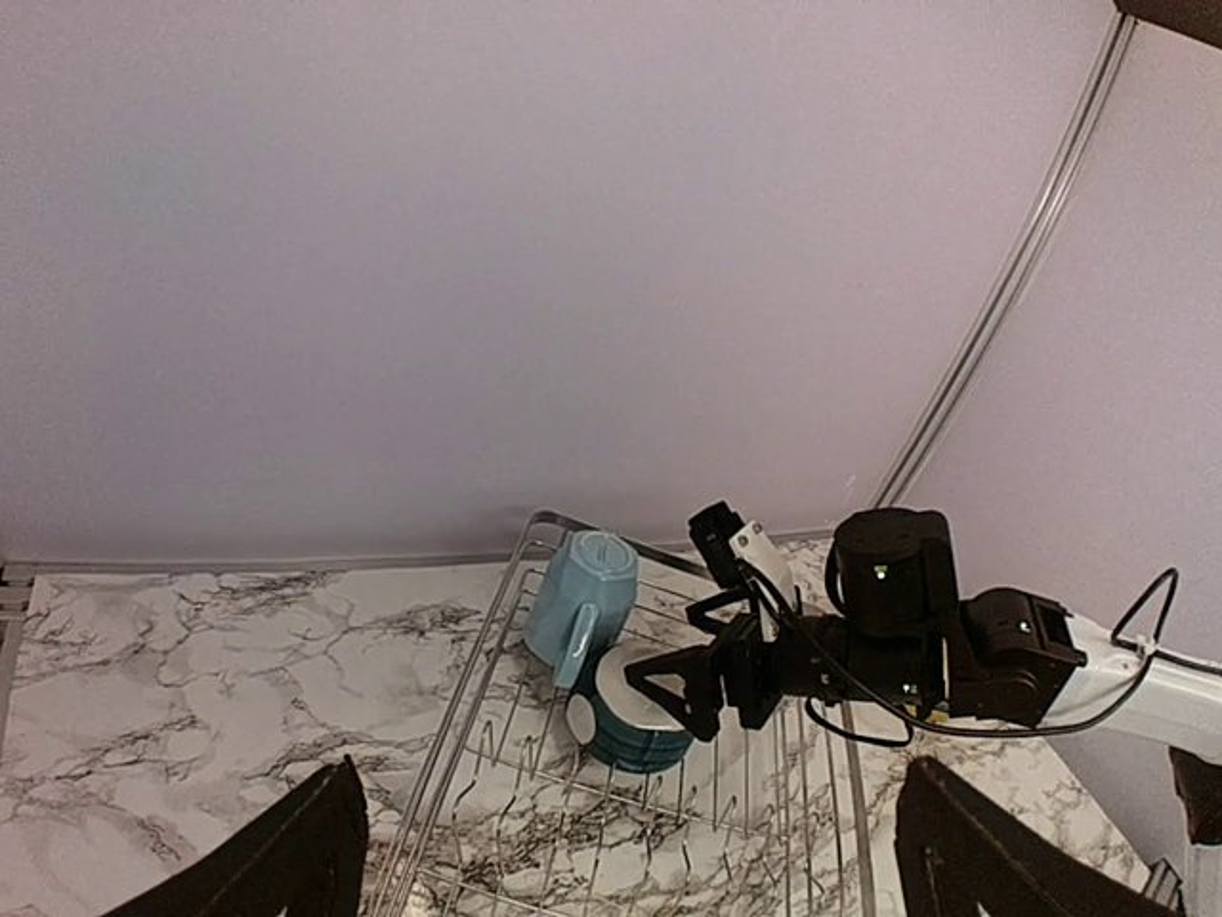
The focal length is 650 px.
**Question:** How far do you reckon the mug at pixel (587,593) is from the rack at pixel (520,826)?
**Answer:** approximately 0.191 m

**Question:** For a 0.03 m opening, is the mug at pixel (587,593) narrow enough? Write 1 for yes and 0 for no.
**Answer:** 0

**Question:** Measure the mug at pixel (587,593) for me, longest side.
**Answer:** approximately 0.124 m

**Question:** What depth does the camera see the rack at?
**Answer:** approximately 0.431 m

